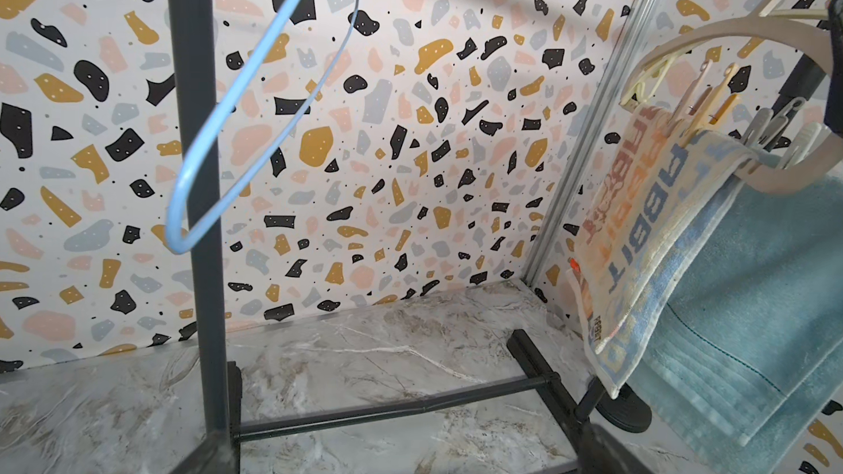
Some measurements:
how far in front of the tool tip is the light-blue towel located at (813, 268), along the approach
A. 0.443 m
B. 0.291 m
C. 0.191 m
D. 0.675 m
C
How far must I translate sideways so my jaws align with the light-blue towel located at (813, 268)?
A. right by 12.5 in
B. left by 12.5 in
A
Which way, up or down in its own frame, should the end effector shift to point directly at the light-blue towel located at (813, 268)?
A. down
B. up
A
